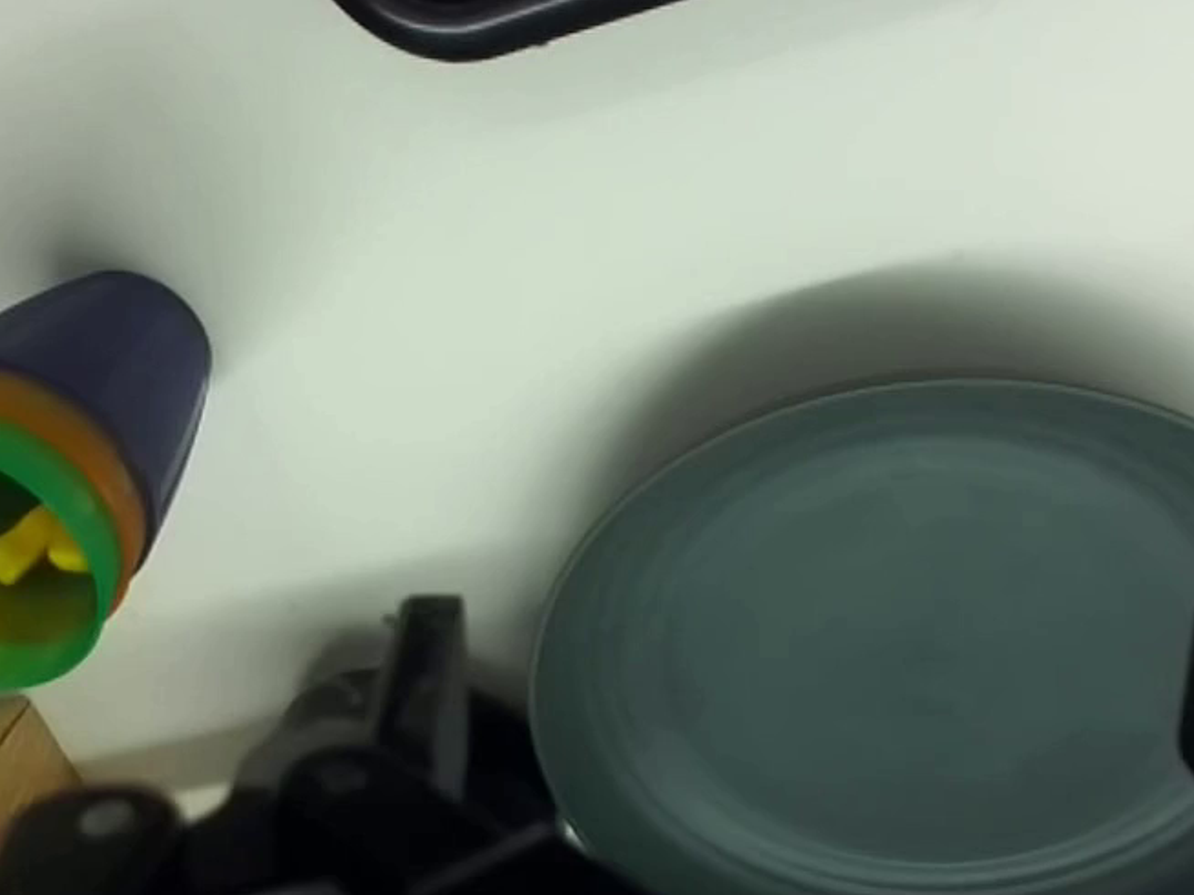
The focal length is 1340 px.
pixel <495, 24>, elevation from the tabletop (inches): 1.0
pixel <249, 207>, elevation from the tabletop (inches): 0.0
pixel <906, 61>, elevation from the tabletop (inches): 0.0
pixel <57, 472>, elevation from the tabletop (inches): 4.0
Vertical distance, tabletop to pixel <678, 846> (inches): 0.9
